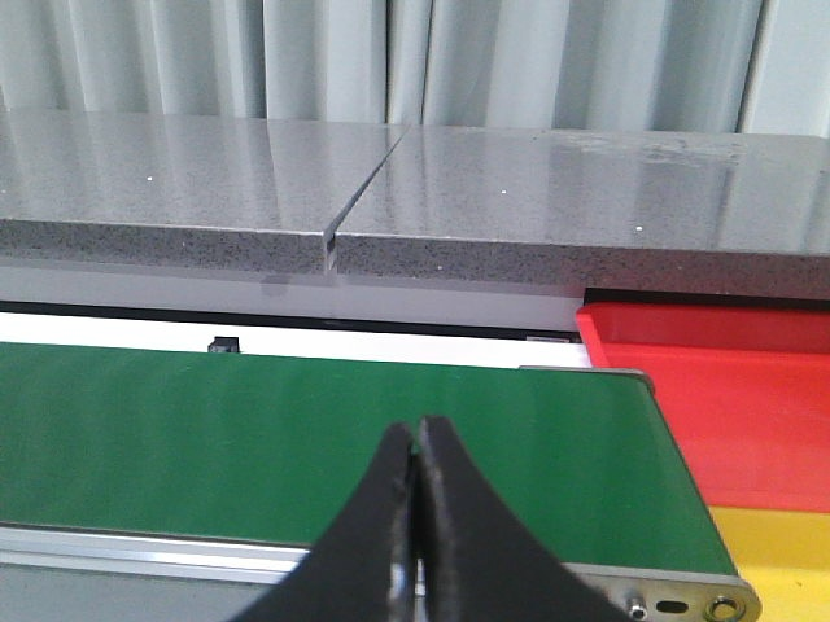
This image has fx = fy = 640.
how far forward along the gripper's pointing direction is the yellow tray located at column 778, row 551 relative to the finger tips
171 mm
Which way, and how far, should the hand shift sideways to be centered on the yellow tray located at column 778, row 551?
right: 187 mm
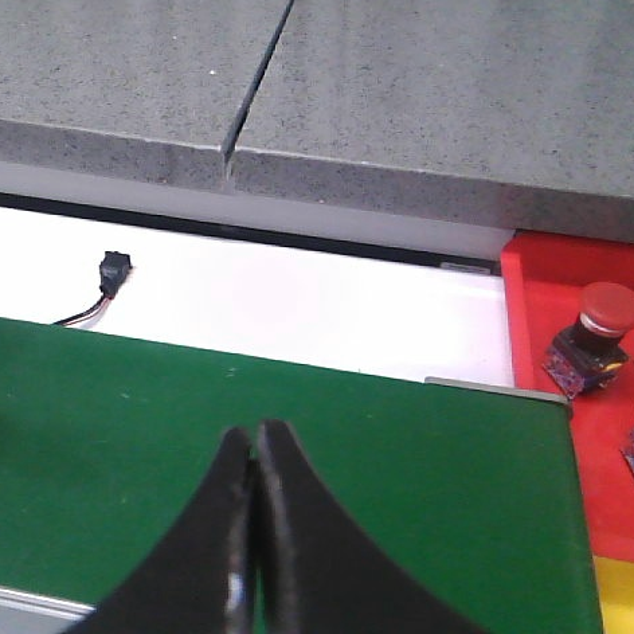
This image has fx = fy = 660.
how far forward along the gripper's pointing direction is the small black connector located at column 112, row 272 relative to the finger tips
384 mm
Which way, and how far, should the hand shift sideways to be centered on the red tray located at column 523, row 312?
right: 183 mm
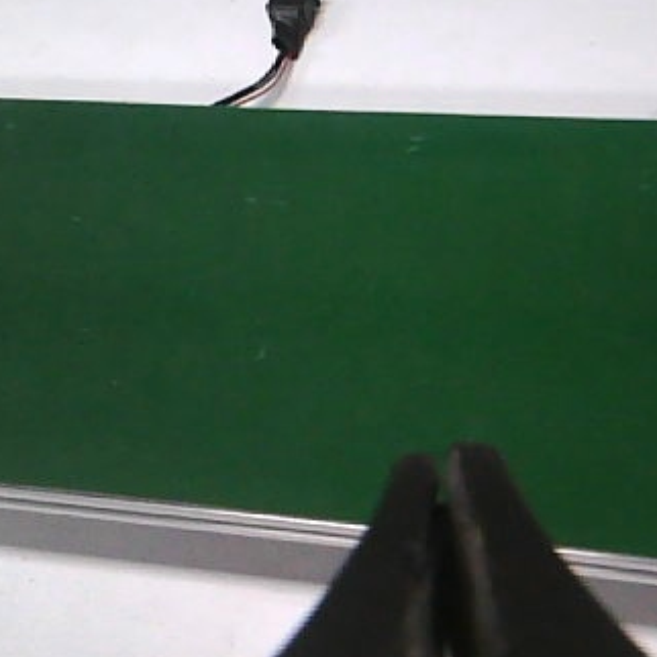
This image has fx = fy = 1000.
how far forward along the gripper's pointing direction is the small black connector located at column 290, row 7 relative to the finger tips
390 mm
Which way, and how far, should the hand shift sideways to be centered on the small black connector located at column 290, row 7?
left: 75 mm
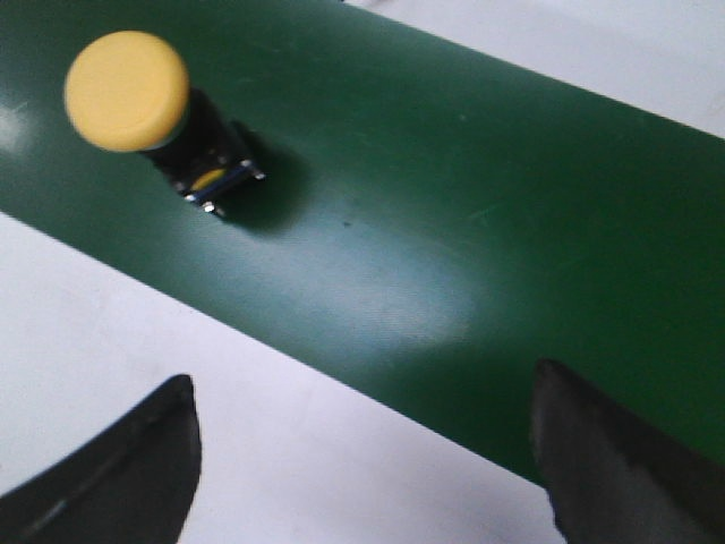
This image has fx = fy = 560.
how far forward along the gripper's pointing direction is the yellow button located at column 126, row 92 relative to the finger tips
68 mm
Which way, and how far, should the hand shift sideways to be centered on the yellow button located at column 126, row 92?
left: 70 mm
